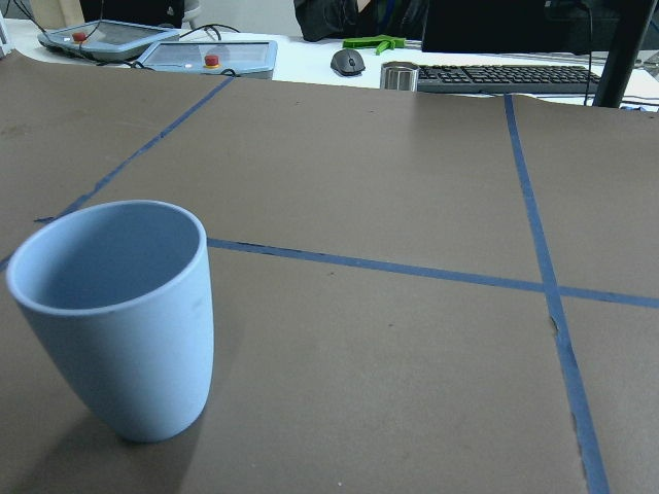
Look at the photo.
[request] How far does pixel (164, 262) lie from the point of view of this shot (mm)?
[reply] About 242 mm from the camera.
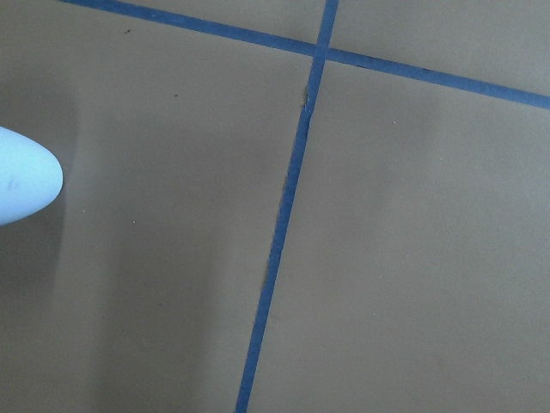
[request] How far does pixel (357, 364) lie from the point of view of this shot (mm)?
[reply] About 342 mm from the camera.
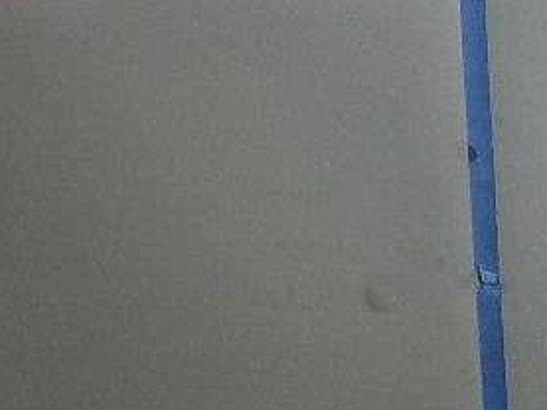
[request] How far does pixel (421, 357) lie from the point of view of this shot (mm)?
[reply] About 358 mm from the camera.
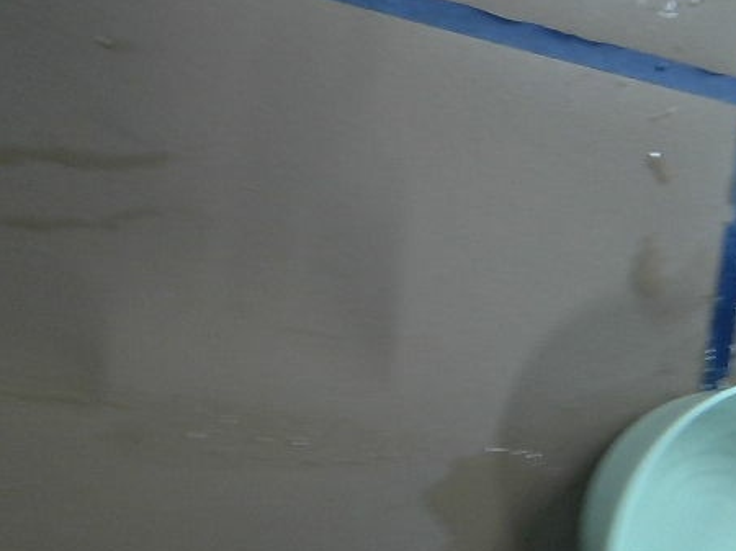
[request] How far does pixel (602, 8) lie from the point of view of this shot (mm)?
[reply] About 256 mm from the camera.
